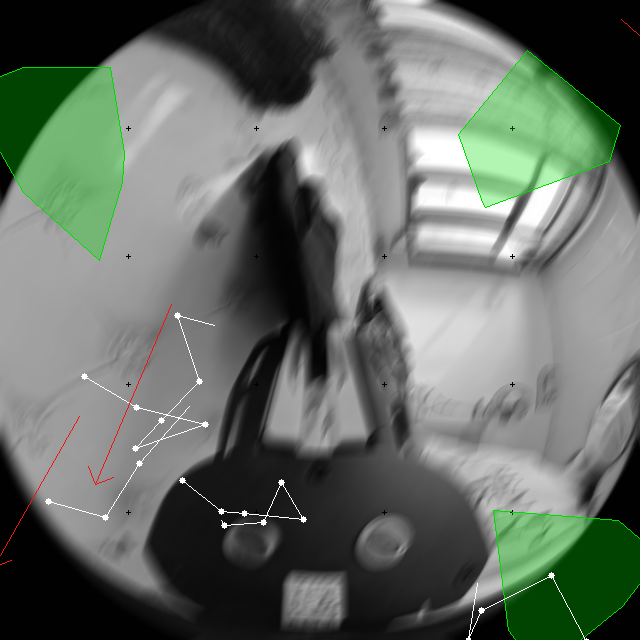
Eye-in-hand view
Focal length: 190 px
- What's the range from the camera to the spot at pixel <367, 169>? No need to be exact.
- roughly 1.7 m
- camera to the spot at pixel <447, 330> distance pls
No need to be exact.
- roughly 2.5 m
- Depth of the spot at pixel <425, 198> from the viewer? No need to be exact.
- roughly 2.3 m
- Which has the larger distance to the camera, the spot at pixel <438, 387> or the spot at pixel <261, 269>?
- the spot at pixel <438, 387>
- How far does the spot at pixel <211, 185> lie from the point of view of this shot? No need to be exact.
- roughly 0.2 m
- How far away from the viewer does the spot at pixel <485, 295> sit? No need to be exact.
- roughly 2.3 m
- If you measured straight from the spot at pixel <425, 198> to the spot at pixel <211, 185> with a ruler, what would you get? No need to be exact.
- roughly 3.3 m
